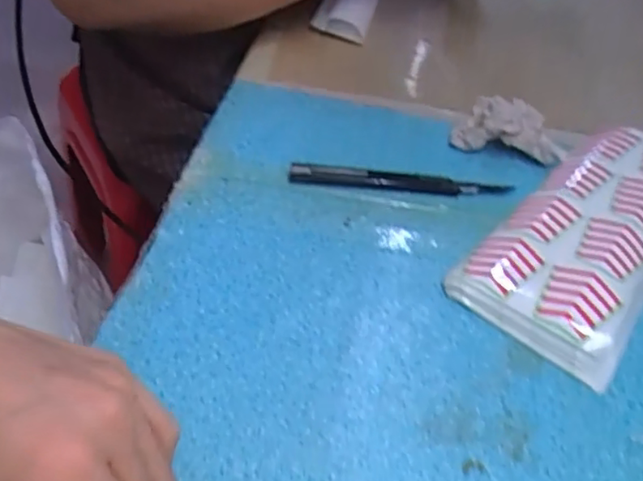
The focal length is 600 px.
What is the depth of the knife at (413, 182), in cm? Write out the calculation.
Edges: (288, 172), (512, 191)
True size across the view ≈ 16.6 cm
Size in pixels = √((512 − 288)² + (191 − 172)²) = 225 px
Distance from the camera = focal length × true size / size in pixels = 600 × 16.6 / 225 = 44.3 cm
